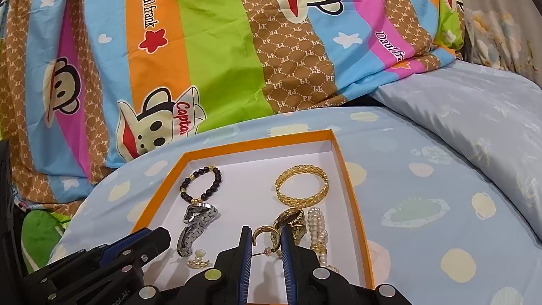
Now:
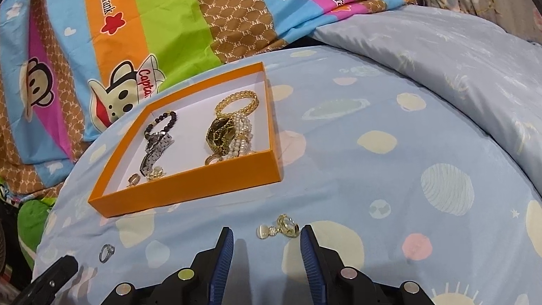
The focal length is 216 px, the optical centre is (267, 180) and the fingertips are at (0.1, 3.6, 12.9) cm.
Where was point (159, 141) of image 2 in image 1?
[202, 213]
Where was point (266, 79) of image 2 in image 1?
[341, 155]
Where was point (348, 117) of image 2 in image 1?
[430, 226]
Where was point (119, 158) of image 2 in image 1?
[150, 217]
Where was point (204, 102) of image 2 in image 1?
[257, 166]
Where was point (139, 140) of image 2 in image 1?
[173, 196]
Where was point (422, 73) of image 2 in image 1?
[495, 171]
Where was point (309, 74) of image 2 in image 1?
[380, 151]
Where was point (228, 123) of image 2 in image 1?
[299, 218]
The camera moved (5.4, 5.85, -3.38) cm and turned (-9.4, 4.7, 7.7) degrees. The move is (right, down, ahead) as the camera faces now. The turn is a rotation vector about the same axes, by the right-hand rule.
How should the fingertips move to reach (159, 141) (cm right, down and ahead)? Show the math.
Same point in image 1: (202, 213)
Lens distortion: too large to triangulate
Estimated depth ≈ 23.9 cm
Right of the camera ≈ -13.4 cm
Down from the camera ≈ -4.9 cm
Offset = (right, down, depth) − fingertips = (-13.4, -4.9, 23.9) − (0.1, 3.6, 12.9) = (-13.5, -8.5, 11.0) cm
Between the fingers? no
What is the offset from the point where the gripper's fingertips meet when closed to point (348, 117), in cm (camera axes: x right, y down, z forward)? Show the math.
Same point in image 1: (430, 226)
Lens distortion: too large to triangulate
Estimated depth ≈ 19.2 cm
Right of the camera ≈ 7.9 cm
Down from the camera ≈ -6.1 cm
Offset = (right, down, depth) − fingertips = (7.9, -6.1, 19.2) − (0.1, 3.6, 12.9) = (7.8, -9.7, 6.3) cm
Between the fingers? no
